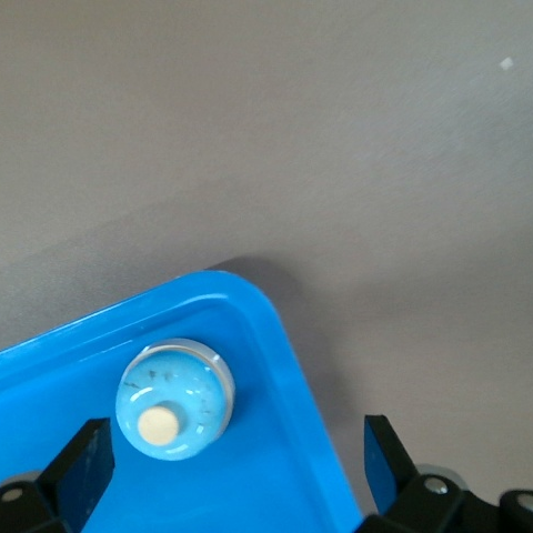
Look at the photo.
Do you know how wide the bell near x=176, y=396 is, in cm? No need to be exact. Answer in JSON.
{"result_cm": 6}
